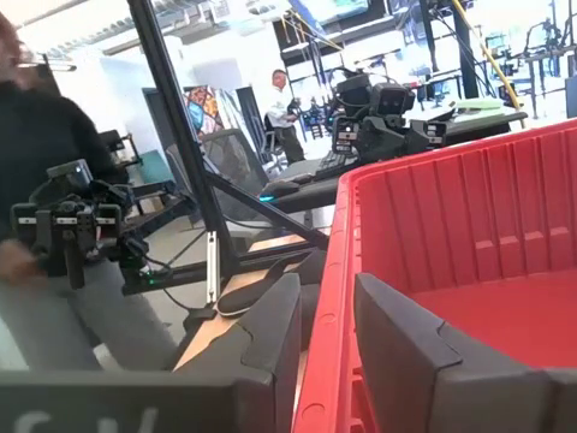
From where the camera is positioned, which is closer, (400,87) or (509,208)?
(509,208)

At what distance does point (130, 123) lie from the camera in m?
5.392

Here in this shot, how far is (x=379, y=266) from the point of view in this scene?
534mm

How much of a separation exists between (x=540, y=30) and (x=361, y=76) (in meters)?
4.962

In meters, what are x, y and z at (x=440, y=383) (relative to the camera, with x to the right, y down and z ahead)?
(0.023, 0.025, 0.058)

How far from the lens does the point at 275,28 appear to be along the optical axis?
4980mm

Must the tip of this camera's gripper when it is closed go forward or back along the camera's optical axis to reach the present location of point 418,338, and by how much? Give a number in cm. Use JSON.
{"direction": "back", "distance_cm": 4.1}

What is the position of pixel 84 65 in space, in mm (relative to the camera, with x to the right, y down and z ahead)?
(-2653, -1966, 5085)

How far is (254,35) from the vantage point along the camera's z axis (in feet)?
16.497

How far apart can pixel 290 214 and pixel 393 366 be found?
1.105m

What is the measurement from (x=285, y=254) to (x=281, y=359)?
0.784 m

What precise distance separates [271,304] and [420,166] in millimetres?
476

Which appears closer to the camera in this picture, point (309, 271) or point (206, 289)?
point (309, 271)

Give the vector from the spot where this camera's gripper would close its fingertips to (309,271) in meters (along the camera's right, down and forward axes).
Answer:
(0.024, 0.075, 0.559)

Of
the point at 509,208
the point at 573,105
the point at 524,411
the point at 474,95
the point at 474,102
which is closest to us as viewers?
the point at 524,411

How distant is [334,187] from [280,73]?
427.9 centimetres

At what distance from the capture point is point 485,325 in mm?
459

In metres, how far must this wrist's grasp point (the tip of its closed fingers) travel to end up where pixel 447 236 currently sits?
0.475

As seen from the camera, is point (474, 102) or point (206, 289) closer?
point (206, 289)

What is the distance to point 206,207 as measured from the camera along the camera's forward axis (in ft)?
2.677

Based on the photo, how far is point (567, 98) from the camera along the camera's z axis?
14.644 feet

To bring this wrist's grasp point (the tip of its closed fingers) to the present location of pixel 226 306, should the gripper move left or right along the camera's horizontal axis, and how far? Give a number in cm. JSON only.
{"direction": "left", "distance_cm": 12.0}

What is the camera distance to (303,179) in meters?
1.235

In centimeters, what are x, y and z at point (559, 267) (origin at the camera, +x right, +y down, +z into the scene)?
(37.2, 7.0, 52.2)

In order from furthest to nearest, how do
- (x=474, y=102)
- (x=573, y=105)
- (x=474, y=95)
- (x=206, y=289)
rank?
1. (x=573, y=105)
2. (x=474, y=95)
3. (x=474, y=102)
4. (x=206, y=289)

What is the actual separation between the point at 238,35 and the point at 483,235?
16.972 ft

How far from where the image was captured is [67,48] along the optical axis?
4944 millimetres
